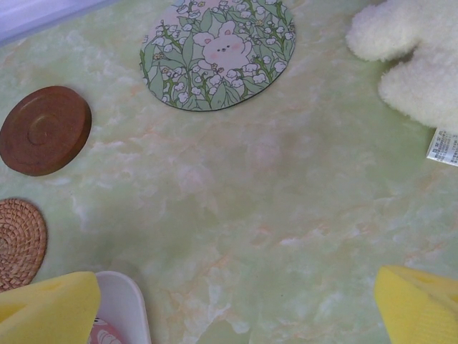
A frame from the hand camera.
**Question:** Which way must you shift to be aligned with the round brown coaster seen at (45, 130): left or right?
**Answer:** left

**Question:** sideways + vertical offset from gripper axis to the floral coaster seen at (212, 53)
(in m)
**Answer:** 0.023 to the left, 0.063 up

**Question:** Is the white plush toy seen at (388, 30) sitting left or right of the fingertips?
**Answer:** right

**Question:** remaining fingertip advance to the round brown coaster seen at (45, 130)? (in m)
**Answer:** 0.233

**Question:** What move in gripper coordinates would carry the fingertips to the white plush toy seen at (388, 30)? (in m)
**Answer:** 0.129 to the right, 0.083 up, 0.188 forward

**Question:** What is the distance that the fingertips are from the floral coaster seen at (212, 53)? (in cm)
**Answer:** 27.9

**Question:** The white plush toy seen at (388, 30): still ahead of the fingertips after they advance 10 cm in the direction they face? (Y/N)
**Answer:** Y.

